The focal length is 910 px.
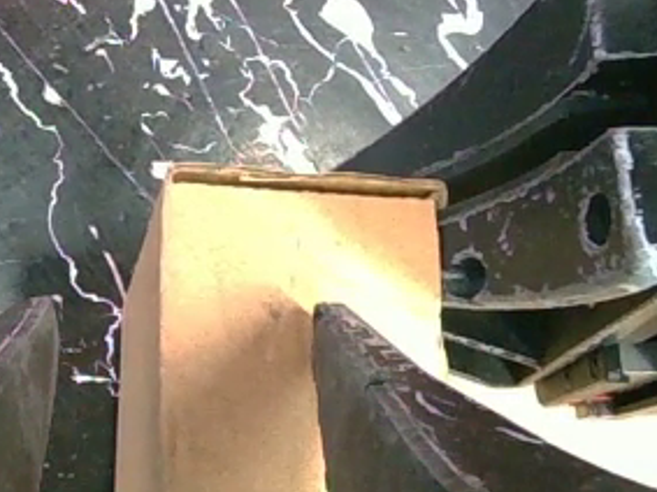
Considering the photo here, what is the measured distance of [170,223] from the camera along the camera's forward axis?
6.01 inches

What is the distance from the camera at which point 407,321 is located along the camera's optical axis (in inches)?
6.41

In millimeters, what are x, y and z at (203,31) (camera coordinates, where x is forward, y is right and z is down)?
(259, -37, -62)

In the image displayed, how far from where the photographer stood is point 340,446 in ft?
0.411

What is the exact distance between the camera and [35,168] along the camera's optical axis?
0.754 ft

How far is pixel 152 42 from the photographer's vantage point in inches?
9.87

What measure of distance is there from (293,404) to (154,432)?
2.3cm

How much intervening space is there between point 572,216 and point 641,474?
17.3 cm

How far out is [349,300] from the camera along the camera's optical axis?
16.1cm

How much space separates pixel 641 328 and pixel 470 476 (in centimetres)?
8.3

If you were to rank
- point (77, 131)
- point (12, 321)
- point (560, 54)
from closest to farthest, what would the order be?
point (12, 321), point (560, 54), point (77, 131)

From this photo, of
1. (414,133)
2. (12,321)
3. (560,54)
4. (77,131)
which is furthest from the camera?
(77,131)

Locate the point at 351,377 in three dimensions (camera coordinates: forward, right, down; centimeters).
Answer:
(11.8, 0.3, 1.7)

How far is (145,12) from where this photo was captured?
0.251 metres

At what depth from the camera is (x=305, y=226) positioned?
0.161m

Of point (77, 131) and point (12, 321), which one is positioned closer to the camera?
point (12, 321)

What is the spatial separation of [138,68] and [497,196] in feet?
0.410

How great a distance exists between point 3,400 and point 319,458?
6.0 cm

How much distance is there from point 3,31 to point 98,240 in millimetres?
62

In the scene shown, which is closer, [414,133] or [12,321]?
[12,321]

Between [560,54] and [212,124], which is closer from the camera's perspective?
[560,54]

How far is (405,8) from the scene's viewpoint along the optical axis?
292 mm

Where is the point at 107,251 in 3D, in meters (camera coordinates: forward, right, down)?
(0.235, -0.059, 0.001)
